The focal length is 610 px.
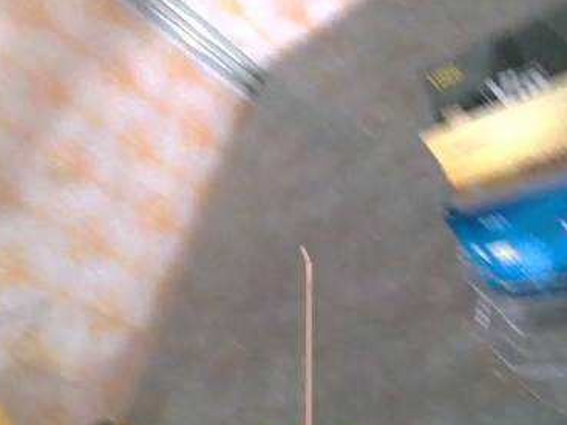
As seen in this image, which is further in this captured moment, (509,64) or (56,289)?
(56,289)

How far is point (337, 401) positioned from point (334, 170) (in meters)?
0.228

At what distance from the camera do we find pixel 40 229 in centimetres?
71.2

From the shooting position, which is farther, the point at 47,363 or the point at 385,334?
the point at 47,363

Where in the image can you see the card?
(308,336)

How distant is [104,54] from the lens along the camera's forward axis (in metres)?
0.799

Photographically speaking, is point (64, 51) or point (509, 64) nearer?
point (509, 64)

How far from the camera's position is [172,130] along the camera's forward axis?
83.8 cm

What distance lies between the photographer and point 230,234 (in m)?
0.647

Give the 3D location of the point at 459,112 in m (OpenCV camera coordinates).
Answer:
(0.084, -0.048, 0.285)

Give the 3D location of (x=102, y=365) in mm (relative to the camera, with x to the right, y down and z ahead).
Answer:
(-214, 182, 721)

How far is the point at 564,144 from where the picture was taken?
242 millimetres

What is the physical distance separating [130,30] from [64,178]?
22.9cm

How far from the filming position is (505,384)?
11.53 inches

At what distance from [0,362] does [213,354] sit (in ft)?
0.898

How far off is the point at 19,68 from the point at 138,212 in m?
0.217

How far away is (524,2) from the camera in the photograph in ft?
1.495

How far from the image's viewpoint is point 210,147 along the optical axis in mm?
871
